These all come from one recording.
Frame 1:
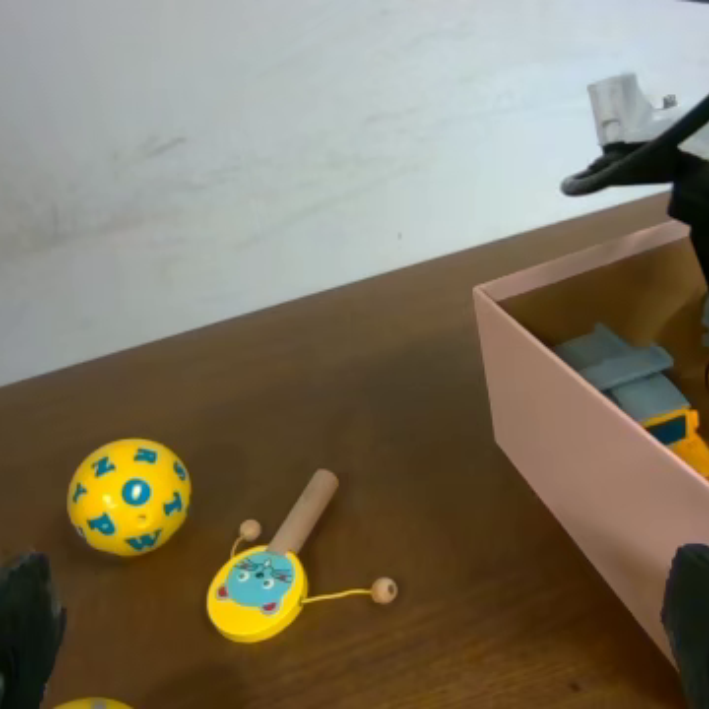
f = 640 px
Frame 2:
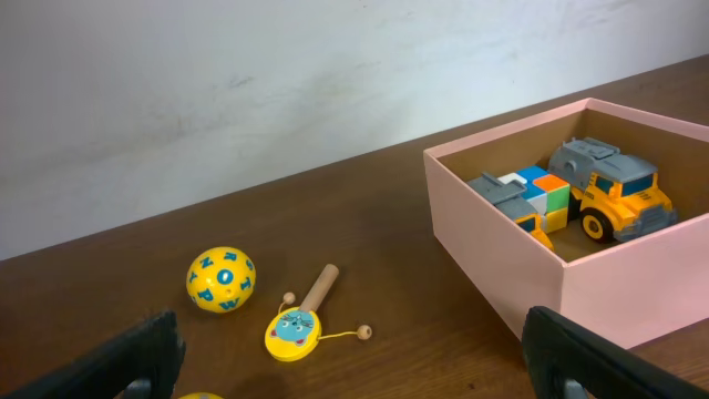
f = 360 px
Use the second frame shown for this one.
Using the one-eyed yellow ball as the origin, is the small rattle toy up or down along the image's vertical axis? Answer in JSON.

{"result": "down"}

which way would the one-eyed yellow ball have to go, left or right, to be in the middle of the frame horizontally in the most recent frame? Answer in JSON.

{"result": "right"}

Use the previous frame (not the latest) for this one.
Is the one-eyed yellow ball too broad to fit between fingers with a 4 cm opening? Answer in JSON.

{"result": true}

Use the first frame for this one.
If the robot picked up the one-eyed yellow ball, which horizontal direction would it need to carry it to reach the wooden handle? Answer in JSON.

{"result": "right"}

